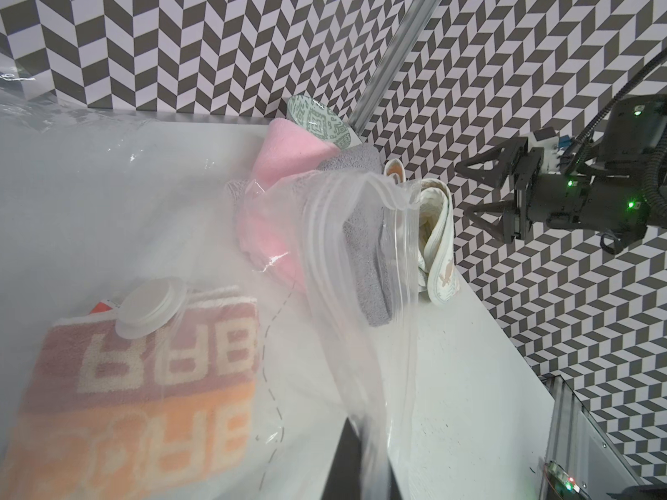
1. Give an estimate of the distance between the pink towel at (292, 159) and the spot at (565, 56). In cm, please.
About 48.1 centimetres apart.
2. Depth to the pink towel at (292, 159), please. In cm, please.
Its depth is about 40.4 centimetres.
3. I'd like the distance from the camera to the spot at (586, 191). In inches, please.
Roughly 12.1 inches from the viewpoint.
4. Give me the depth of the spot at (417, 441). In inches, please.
Estimated at 13.3 inches.
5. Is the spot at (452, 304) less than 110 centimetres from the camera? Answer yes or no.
yes
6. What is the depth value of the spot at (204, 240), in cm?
About 31.9 centimetres from the camera.
